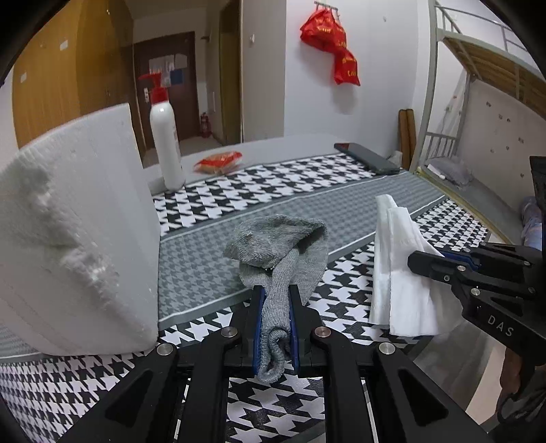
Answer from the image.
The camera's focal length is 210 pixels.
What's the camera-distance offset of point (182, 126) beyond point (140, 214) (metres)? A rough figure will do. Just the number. 2.9
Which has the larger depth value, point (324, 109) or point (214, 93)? point (214, 93)
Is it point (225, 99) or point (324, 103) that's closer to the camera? point (324, 103)
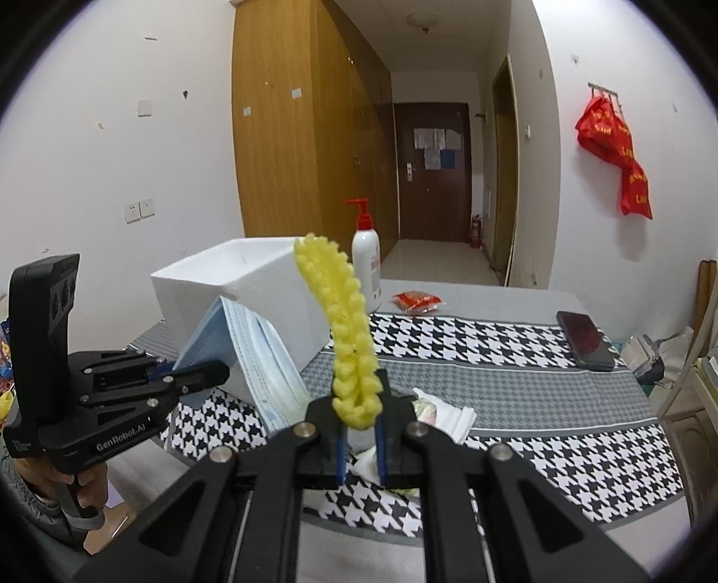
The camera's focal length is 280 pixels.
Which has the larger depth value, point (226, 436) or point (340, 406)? point (226, 436)
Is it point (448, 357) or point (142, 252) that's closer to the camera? point (448, 357)
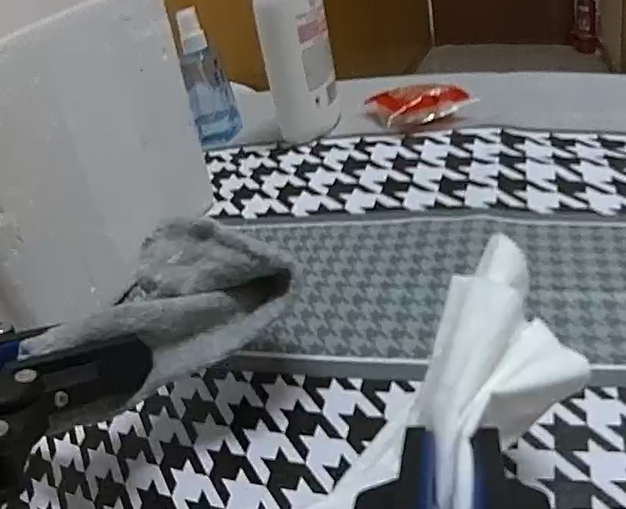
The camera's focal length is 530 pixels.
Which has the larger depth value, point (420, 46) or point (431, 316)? point (420, 46)
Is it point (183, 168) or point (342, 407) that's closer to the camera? point (342, 407)
